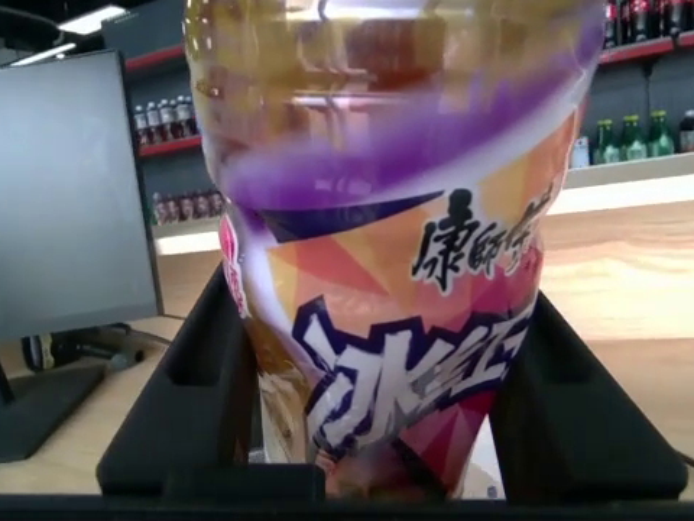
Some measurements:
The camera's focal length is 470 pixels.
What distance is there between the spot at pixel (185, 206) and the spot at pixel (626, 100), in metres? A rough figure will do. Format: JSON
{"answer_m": 1.87}
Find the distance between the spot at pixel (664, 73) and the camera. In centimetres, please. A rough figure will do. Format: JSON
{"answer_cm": 174}
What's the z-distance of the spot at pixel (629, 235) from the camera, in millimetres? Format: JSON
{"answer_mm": 488}
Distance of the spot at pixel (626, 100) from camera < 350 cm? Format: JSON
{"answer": true}
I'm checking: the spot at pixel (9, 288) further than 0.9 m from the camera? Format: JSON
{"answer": false}
